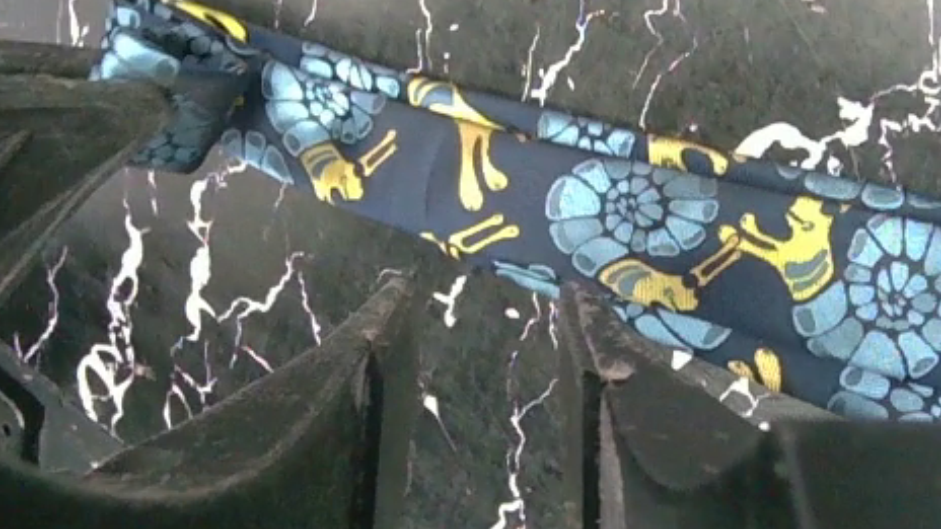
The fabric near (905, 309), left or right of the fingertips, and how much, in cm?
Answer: 8.5 cm right.
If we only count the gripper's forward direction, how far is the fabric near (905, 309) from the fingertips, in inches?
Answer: About 0.6 in.
